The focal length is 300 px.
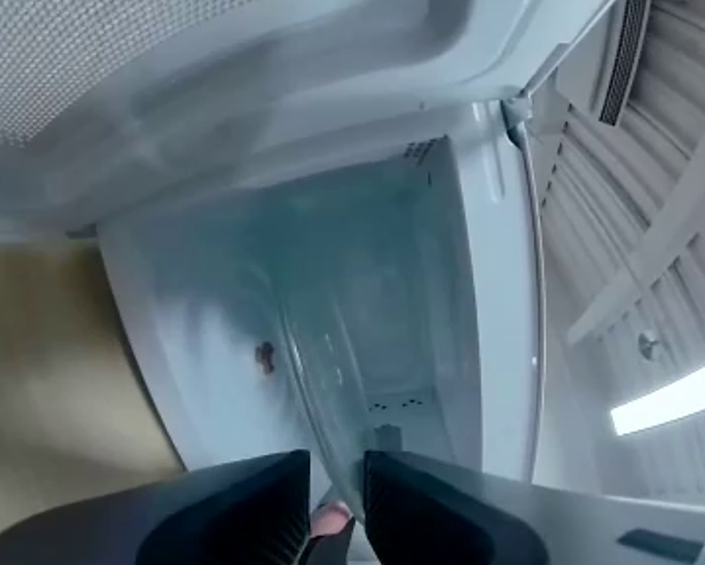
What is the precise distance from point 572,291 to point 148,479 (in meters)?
3.884

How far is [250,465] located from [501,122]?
16.8cm

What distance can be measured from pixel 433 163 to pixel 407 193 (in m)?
0.205

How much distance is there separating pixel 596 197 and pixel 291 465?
334.5 cm

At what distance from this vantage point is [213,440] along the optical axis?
0.182 metres

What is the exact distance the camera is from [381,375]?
0.426 meters

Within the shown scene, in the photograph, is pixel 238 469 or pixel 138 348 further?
pixel 138 348

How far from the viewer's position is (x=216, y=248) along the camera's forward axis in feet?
0.818

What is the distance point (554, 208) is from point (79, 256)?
4.025 metres

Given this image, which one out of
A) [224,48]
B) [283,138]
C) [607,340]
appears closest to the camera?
[224,48]

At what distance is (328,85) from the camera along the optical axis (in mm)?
83

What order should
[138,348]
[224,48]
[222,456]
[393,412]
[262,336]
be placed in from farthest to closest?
[393,412], [262,336], [222,456], [138,348], [224,48]

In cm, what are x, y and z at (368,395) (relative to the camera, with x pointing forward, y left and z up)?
(42.4, -2.4, -17.0)

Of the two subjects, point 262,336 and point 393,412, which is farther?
point 393,412

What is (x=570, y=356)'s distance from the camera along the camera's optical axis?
2.616 m

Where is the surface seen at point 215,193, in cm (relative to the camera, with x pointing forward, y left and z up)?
(13.7, 6.7, 4.5)

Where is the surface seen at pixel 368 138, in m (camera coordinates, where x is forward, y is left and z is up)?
(0.123, -0.007, 0.062)

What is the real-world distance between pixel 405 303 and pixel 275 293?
0.174 meters

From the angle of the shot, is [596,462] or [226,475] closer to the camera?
[226,475]

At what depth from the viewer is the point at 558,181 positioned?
293.1 centimetres

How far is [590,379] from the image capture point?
242.8 centimetres

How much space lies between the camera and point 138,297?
0.502ft

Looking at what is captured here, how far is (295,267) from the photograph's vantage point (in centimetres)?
39.5
